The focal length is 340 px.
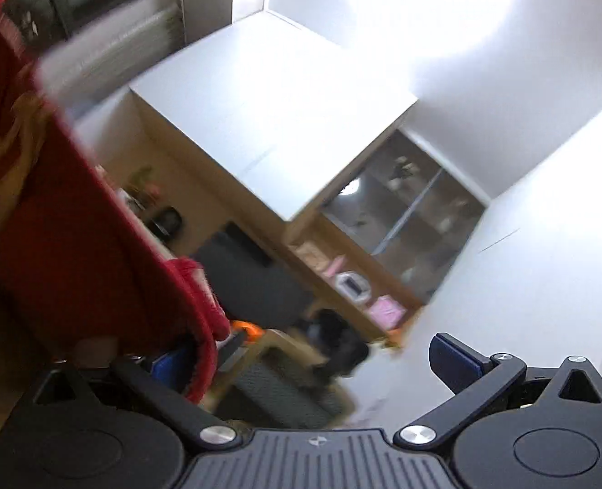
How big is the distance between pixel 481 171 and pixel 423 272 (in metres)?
0.886

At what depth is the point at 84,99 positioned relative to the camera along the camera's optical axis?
7.338ft

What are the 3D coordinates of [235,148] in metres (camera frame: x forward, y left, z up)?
(1.841, 0.371, 0.541)

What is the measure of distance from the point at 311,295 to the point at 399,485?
198.7 cm

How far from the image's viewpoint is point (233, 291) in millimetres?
1878

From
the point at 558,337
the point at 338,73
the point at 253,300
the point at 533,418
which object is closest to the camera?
the point at 533,418

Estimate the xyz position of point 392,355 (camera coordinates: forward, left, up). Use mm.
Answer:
(1795, -513, -625)

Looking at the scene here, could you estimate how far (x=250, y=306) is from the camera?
1864 millimetres

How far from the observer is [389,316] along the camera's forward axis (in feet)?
6.532

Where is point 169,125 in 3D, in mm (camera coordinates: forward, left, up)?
(1881, 804, 730)

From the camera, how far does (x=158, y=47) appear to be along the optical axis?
8.361ft

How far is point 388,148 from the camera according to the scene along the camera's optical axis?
2.437 metres

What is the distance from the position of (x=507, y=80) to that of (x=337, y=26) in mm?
1248

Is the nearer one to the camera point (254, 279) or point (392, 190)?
point (254, 279)

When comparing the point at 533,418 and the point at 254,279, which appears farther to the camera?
the point at 254,279

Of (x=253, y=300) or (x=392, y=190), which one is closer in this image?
(x=253, y=300)

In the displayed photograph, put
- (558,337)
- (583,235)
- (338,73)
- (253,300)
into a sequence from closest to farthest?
(558,337) < (583,235) < (253,300) < (338,73)

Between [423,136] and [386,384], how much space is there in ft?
5.795

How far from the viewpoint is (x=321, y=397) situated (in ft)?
3.658

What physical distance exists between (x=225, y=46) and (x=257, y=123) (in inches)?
31.41

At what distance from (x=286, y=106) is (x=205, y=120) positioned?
50.2 cm

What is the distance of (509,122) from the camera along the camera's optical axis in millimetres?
1768

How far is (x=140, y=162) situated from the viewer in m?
2.239
